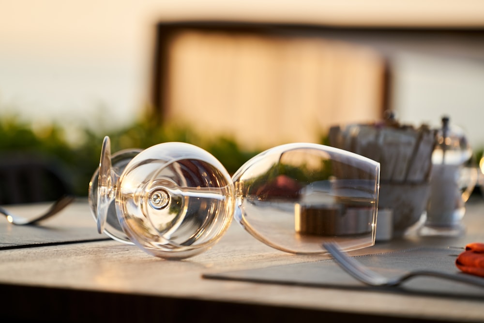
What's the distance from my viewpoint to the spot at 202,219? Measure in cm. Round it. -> About 65 cm.
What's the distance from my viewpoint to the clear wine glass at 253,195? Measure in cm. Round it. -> About 68 cm.
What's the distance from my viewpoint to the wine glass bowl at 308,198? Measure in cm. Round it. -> About 72 cm.
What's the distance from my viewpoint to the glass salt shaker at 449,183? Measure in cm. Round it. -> About 93 cm.
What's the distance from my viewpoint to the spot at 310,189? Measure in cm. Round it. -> About 71 cm.
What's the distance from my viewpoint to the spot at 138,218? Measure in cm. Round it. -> About 65 cm.
